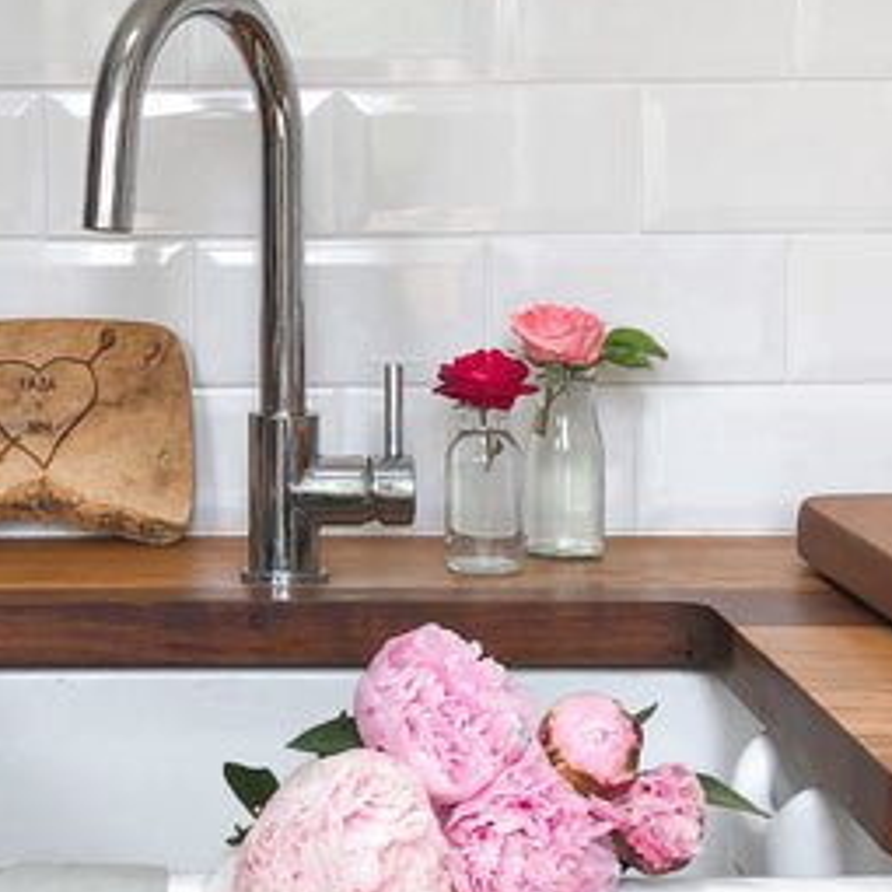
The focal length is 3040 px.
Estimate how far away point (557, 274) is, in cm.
198.1
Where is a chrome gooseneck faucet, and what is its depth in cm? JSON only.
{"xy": [281, 372], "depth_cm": 186.8}
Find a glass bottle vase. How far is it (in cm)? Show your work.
Pixel: (568, 470)
Endpoints: (568, 369), (568, 554)
Apparent span = 554 - 369 = 185 px
Actual span ≈ 11.7 cm
Depth = focal length × actual span / apparent span = 3040 × 11.7 / 185 = 192.3 cm
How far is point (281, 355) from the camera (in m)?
1.87
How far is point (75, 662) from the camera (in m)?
1.82
